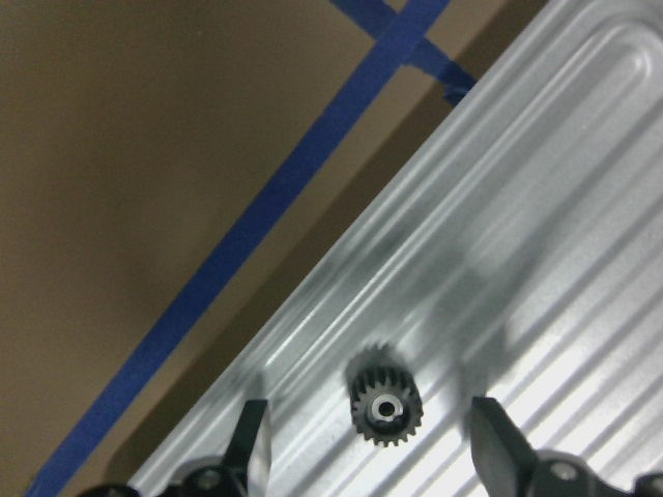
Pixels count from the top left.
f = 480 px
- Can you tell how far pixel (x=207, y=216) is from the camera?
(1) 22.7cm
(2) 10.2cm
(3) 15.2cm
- (3) 15.2cm
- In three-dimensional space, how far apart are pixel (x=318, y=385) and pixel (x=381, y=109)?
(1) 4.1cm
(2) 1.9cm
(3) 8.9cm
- (3) 8.9cm
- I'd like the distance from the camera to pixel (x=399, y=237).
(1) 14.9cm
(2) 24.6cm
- (1) 14.9cm
